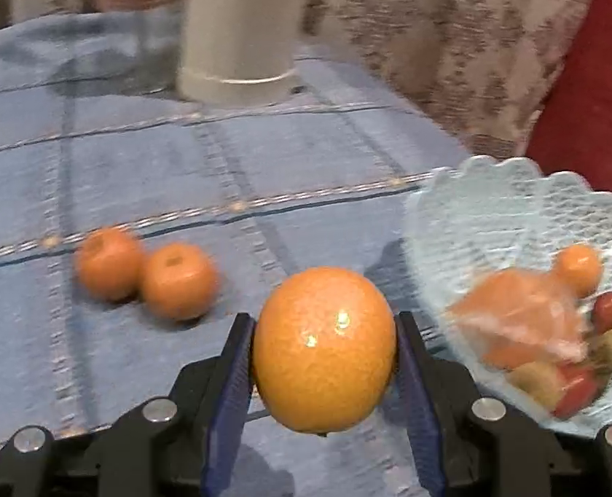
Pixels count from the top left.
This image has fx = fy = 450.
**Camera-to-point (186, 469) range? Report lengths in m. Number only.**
0.068

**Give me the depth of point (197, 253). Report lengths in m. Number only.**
0.221

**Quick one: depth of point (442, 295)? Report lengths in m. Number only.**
0.245

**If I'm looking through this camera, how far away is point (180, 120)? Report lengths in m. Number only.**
0.367

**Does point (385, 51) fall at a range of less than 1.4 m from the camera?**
Yep.

